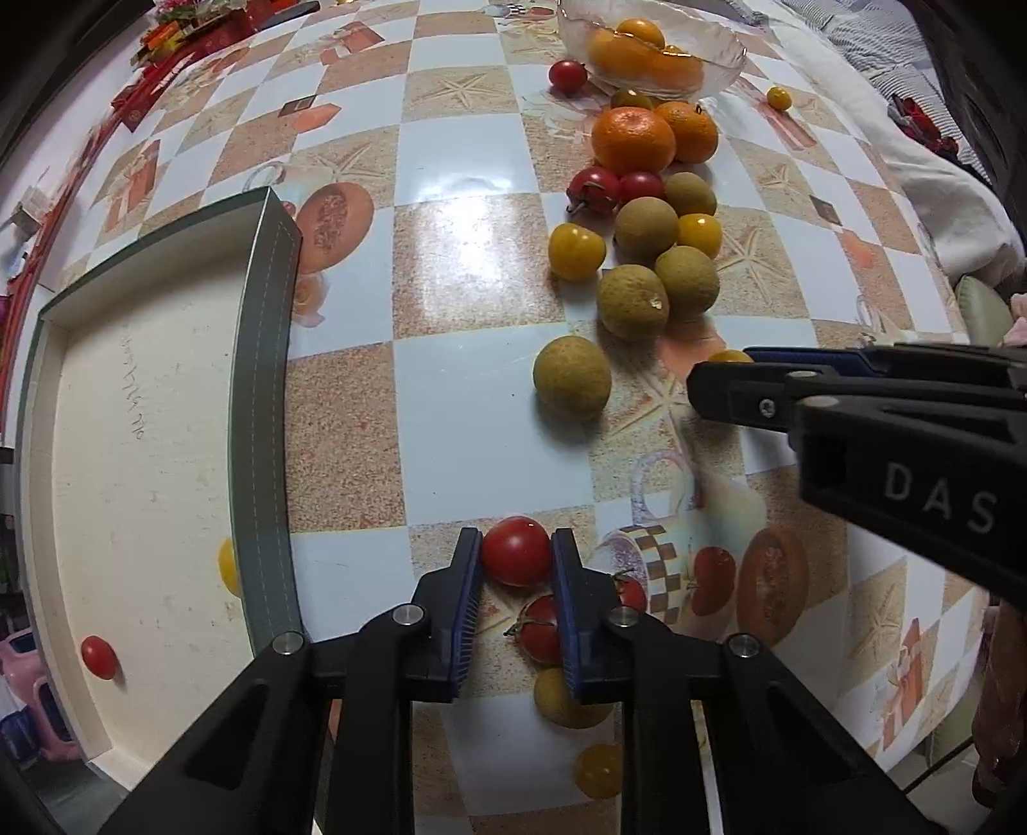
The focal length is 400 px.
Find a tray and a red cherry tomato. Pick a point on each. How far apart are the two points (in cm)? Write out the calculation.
Tray: at (260, 399), depth ≈ 11.1 cm
Red cherry tomato: at (517, 551), depth ≈ 11.2 cm
Gap across the image ≈ 9.7 cm
Depth gap = 11.2 - 11.1 = 0.1 cm
Distance = sqrt(gap across the image^2 + depth gap^2) = sqrt(9.7^2 + 0.1^2) = 9.7 cm
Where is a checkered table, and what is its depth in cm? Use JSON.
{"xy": [463, 257], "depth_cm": 14.3}
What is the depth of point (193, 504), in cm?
11.8
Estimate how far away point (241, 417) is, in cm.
9.8
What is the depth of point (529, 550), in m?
0.11
